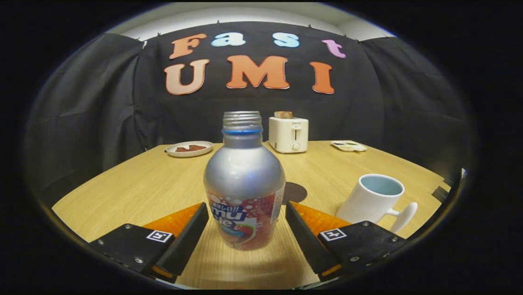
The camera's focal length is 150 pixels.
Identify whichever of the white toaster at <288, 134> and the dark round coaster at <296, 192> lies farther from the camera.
The white toaster is deeper.
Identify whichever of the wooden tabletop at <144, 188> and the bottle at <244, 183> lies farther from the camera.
The wooden tabletop is deeper.
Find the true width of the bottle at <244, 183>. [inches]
Around 2.5 in across.
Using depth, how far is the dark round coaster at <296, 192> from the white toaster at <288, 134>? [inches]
Roughly 11.7 in in a straight line.
